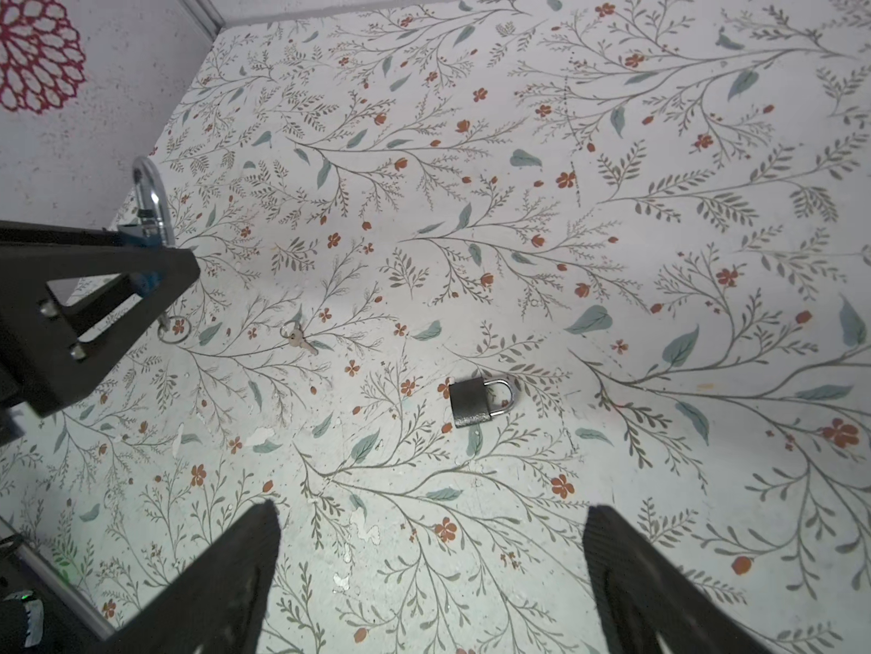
Prompt: Find the loose key in the camera frame (x right, y down, z forward) and report its coordinates in millimeters.
Response: (-129, 19, 358)

Prompt: What translation, in millimeters, carries the fingertip point onto the grey padlock? Express it along the camera axes: x right, y down, z forward.
Response: (30, 10, 183)

